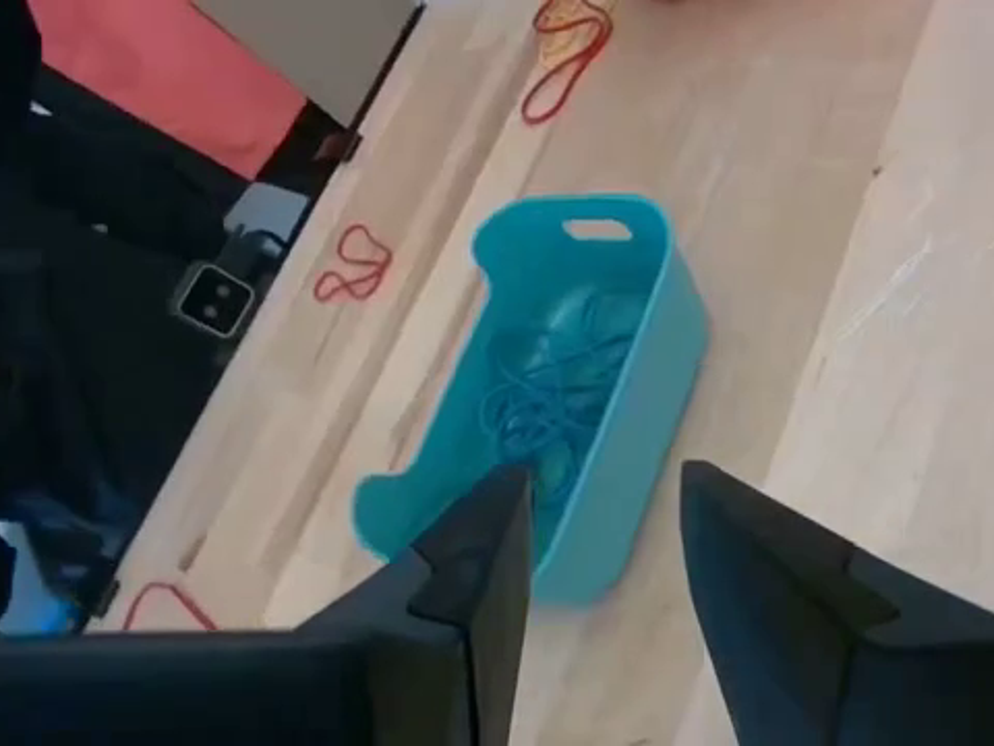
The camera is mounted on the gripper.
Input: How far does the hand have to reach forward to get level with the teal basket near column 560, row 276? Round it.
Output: 8 in
